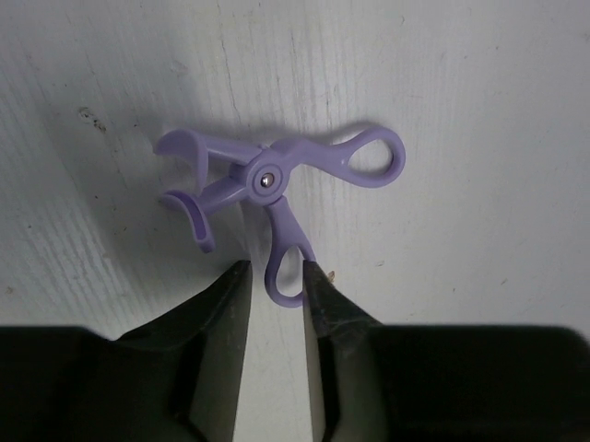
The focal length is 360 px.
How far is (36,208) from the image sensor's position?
107 millimetres

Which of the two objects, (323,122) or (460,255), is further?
(460,255)

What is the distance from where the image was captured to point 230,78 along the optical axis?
11.4cm

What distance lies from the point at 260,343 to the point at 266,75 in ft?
0.402

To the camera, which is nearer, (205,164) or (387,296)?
(205,164)

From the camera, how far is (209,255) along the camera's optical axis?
0.141 meters

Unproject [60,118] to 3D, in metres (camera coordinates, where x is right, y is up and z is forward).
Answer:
(-0.063, 0.030, 0.099)

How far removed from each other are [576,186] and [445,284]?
11.4cm

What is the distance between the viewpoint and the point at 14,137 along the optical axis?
0.097m

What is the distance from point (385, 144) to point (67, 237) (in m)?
0.124

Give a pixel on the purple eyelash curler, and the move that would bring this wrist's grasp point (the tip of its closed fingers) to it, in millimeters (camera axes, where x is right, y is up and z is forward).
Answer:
(272,180), offset (0, 31, -31)

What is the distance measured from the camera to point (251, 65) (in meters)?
0.115

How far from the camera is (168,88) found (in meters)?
0.108

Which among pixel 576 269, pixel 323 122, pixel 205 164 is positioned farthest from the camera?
pixel 576 269

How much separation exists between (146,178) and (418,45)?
112mm

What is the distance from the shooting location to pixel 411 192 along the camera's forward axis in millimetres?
173

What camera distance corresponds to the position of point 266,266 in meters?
0.146

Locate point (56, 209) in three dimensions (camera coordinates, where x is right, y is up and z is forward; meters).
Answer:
(-0.071, 0.005, 0.110)
